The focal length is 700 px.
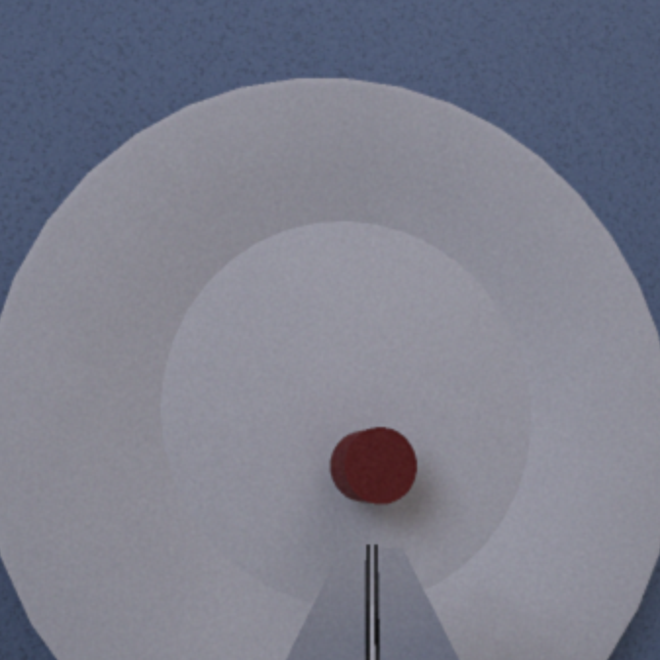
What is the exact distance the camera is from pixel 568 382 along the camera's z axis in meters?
0.269

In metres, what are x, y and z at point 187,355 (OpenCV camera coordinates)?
(-0.049, 0.009, 0.245)

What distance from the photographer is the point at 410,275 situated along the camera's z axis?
26.9 centimetres

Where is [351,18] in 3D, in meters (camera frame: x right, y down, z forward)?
(0.009, -0.131, 0.290)

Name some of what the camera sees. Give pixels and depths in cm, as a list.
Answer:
- plate (298, 339): 25.4 cm
- cap (375, 465): 22.9 cm

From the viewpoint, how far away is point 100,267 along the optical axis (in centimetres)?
23.4

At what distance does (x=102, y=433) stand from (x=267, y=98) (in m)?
0.130

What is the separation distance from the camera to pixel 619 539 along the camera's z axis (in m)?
0.253

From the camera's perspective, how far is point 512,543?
0.255 m

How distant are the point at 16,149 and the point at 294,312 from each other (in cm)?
11.4

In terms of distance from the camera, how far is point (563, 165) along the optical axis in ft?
0.983

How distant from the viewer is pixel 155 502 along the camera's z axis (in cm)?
23.1

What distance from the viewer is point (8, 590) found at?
0.732 ft
